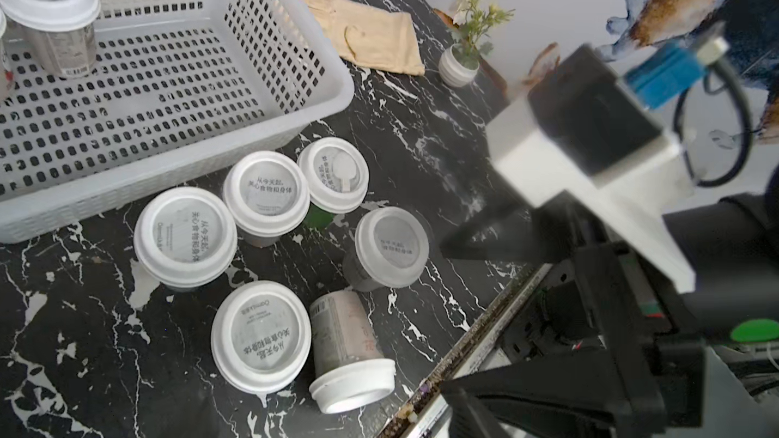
Tell me: the wide white printed lid near x=262, y=328 or the white basket, which is nearer the camera? wide white printed lid
What gripper opening do I need for the wide white printed lid near x=262, y=328? In millimeters, please. Digits only. 68
